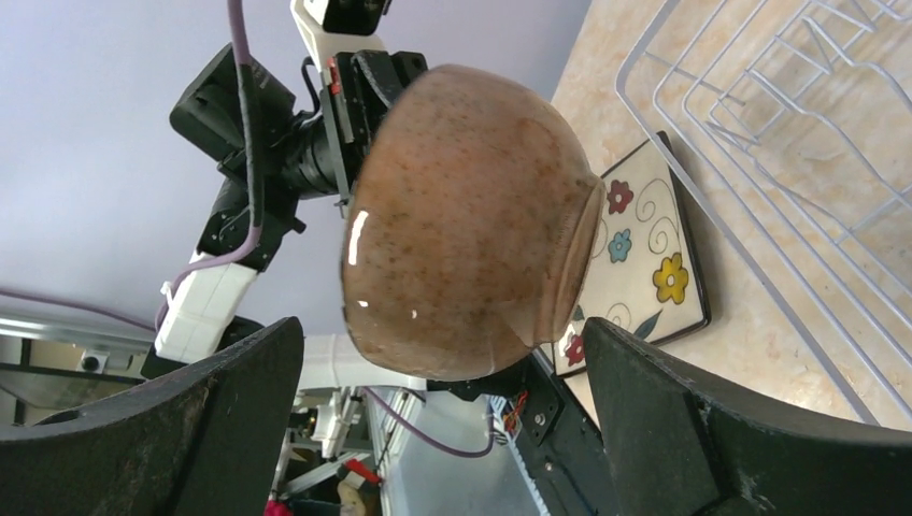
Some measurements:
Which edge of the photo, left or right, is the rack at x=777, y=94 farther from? Left.
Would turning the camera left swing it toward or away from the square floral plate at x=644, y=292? Away from.
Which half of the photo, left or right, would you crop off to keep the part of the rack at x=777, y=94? Left.
